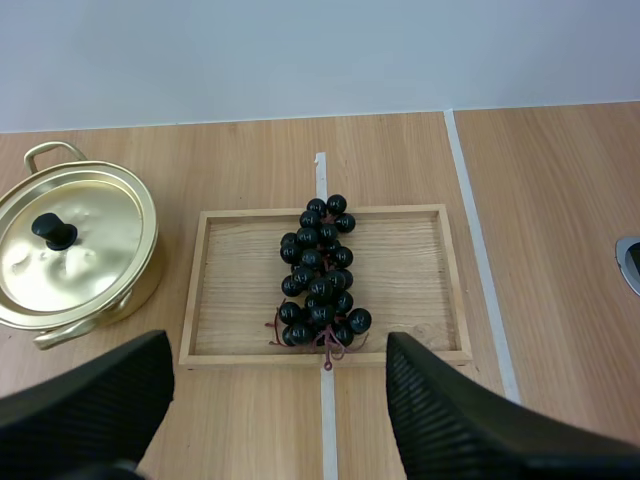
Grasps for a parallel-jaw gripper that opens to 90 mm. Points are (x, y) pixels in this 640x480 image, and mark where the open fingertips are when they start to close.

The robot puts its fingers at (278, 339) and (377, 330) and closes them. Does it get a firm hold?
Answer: No

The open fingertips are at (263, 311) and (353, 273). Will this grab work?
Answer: Yes

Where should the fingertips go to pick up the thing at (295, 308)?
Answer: [[280, 281], [361, 265]]

